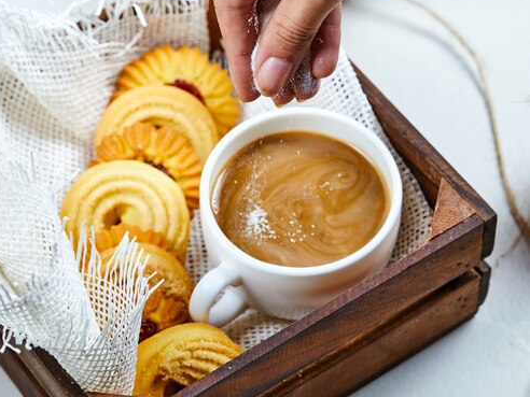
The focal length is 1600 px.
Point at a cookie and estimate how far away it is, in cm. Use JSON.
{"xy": [128, 201], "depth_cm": 76.7}
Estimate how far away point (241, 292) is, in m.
0.740
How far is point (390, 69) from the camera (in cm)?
88.8
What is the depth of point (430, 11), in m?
0.908
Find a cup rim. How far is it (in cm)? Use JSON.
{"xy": [308, 269], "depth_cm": 71.5}
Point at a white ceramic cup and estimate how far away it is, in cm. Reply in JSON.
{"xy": [276, 278], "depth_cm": 72.0}
